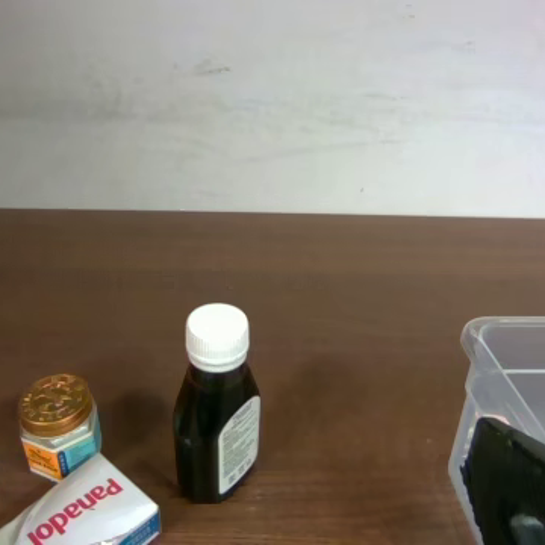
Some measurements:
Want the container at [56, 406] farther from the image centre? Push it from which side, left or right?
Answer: right
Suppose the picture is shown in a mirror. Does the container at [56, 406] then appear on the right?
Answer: yes
